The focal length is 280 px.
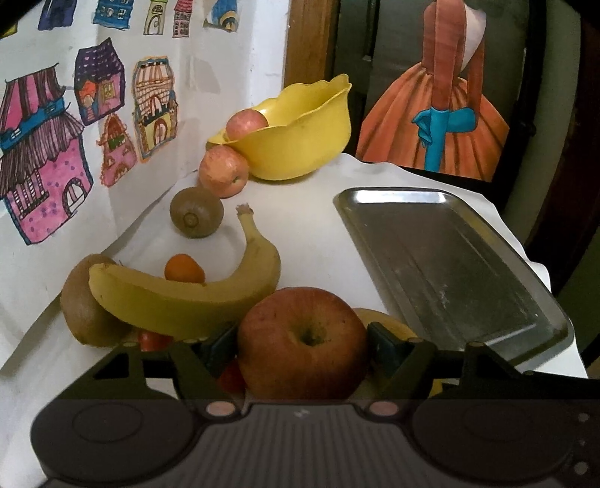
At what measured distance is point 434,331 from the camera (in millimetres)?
204

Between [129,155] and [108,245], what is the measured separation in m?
0.08

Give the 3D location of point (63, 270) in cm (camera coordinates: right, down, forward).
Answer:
(-16.9, 0.7, 14.3)

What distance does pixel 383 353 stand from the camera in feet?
0.38

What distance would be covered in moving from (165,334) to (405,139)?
2.738 feet

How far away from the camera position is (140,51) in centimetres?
16.4

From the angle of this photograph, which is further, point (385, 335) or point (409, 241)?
point (409, 241)

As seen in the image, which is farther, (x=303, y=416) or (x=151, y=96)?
(x=151, y=96)

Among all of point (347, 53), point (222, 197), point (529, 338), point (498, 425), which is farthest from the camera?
point (347, 53)

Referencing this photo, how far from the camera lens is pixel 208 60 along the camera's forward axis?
0.952ft

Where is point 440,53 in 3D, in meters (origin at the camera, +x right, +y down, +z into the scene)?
(0.408, -0.610, 0.572)

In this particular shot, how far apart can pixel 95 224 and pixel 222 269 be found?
0.12 metres

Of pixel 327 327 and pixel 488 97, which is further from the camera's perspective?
pixel 488 97

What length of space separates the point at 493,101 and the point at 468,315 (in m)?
0.90

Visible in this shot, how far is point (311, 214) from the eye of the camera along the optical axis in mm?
331

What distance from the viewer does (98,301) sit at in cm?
13.1

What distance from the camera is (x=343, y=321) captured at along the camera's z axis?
12.9 centimetres

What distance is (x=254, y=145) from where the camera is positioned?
0.32 m

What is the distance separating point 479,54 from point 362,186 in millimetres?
729

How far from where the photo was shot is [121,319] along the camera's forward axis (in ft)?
0.45

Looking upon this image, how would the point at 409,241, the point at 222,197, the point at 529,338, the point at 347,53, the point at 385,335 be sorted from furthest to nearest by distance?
the point at 347,53
the point at 222,197
the point at 409,241
the point at 529,338
the point at 385,335

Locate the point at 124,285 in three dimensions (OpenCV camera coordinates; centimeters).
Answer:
(-10.0, 1.4, 13.3)

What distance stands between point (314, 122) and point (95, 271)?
27.2 centimetres
